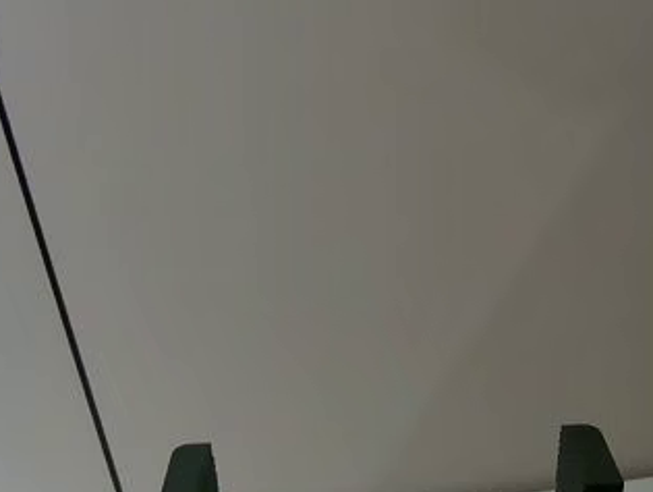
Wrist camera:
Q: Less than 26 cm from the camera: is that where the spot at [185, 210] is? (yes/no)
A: No.
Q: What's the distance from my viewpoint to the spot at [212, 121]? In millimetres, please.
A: 454
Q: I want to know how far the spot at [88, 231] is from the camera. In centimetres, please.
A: 48.3
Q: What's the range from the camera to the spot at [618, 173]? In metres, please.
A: 0.458
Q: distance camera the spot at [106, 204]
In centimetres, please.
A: 47.6
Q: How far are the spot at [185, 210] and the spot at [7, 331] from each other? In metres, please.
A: 0.140
